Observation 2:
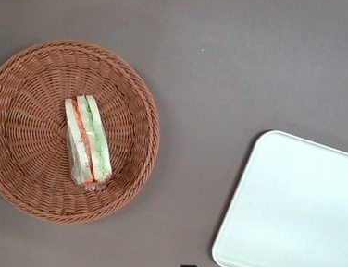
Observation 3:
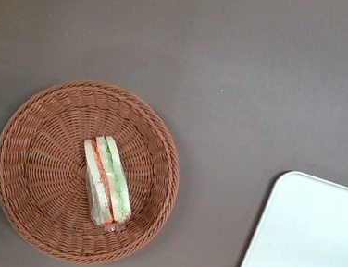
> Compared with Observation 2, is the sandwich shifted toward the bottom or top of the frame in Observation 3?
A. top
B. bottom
B
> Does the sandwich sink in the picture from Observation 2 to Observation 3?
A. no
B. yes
B
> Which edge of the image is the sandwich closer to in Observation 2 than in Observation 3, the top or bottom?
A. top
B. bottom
A
